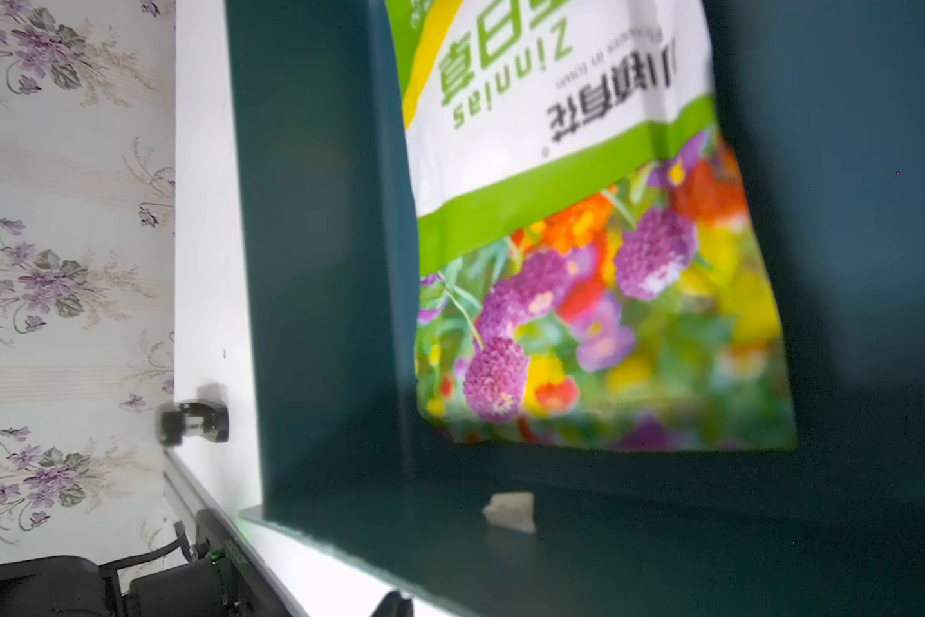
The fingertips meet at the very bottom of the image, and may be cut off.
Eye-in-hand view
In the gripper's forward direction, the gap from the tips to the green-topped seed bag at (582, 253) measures 5.2cm.
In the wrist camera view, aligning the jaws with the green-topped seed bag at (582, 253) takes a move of 2.2cm right and 6.2cm up.
